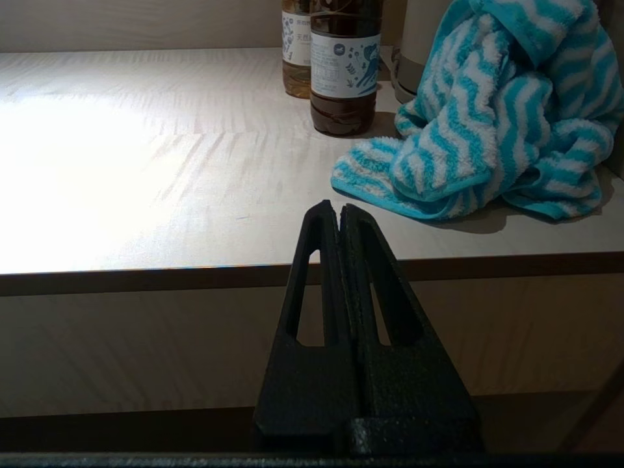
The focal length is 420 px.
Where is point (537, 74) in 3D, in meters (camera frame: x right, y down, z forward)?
(0.162, -0.115, 0.300)

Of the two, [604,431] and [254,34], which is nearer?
[604,431]

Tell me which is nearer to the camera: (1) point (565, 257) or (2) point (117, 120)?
(1) point (565, 257)

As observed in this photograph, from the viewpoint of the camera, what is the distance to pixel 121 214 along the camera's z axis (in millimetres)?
314

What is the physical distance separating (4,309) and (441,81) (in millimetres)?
353

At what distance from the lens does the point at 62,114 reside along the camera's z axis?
467mm

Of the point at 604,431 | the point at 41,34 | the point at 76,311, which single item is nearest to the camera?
the point at 76,311

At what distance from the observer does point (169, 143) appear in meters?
0.408

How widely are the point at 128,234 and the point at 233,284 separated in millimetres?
87

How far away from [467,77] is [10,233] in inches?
13.51

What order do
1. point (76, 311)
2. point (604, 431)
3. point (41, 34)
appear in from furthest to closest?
point (41, 34), point (604, 431), point (76, 311)

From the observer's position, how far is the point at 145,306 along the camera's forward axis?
0.922 feet

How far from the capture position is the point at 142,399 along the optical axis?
34.2cm

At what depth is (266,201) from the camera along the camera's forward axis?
0.326 metres

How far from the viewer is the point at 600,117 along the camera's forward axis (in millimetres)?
330

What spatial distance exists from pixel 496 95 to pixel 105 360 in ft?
1.127

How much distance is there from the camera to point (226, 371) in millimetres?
327

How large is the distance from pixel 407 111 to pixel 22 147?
0.371 metres

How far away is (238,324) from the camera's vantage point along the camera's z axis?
296 millimetres

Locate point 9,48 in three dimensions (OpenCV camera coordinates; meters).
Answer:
(-0.484, -0.296, 0.659)

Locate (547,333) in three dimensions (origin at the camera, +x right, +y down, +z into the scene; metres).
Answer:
(0.182, 0.077, 0.323)

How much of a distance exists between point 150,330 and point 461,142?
0.252 metres

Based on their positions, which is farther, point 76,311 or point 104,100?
point 104,100
